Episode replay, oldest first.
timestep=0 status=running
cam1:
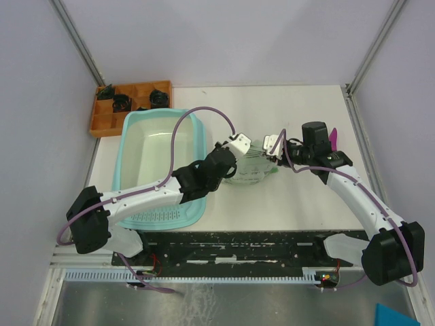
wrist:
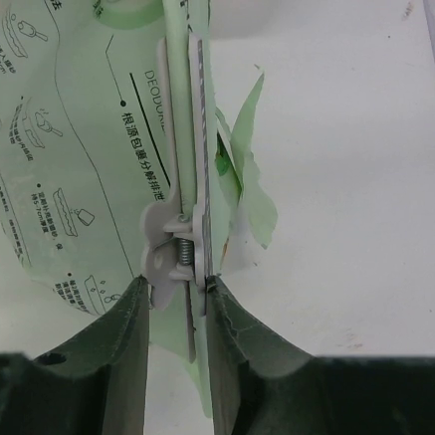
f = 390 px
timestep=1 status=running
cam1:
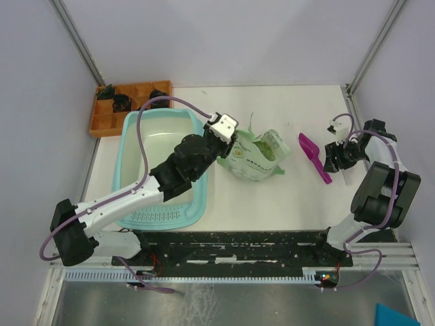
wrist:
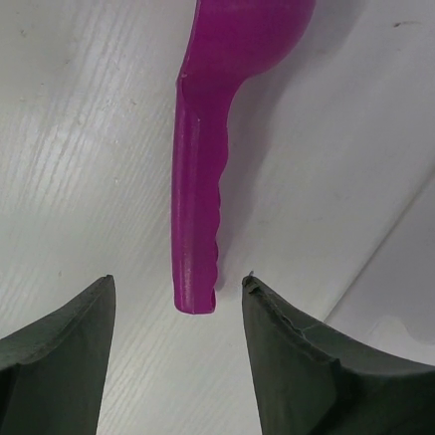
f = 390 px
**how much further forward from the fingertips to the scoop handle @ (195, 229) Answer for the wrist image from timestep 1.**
In the gripper's forward direction, the gap from the tips to the scoop handle @ (195, 229) measures 35mm.

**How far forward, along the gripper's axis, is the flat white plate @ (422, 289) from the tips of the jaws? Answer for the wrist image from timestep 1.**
Along the tool axis, the flat white plate @ (422, 289) sits beyond the tool tip by 14mm.

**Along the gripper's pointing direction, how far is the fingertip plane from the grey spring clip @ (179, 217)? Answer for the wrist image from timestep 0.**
Depth-wise, along the approach, the grey spring clip @ (179, 217) lies in front of the fingers by 14mm.

